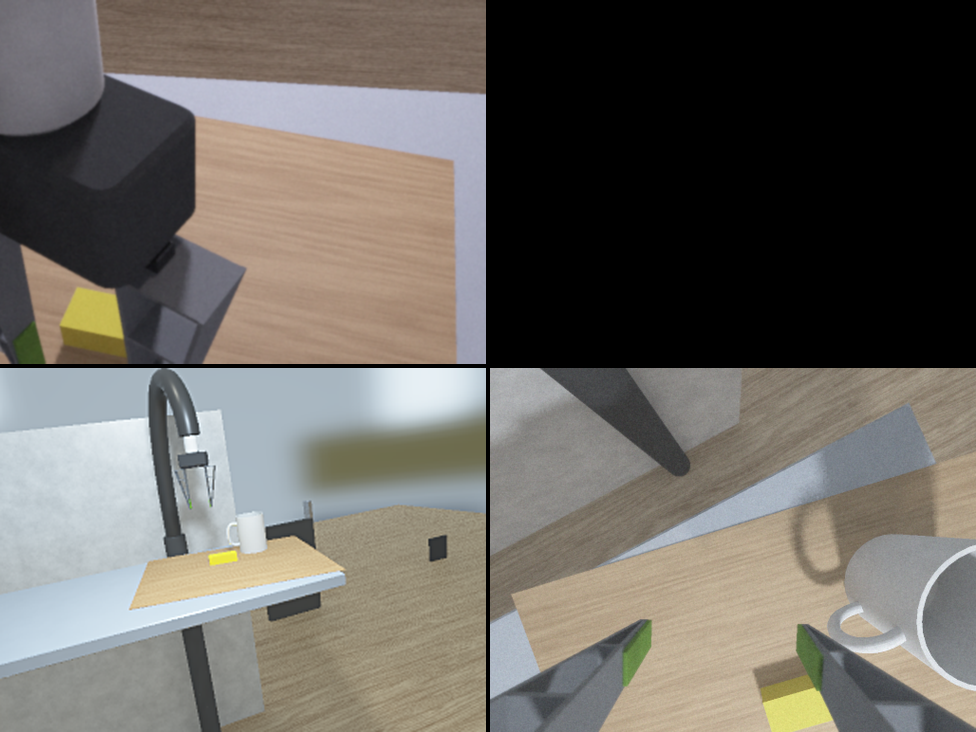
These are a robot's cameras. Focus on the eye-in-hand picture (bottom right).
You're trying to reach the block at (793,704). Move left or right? right
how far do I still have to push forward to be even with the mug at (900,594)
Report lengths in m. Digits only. 0.06
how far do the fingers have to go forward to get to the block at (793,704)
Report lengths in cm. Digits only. 12
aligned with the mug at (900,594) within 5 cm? No.
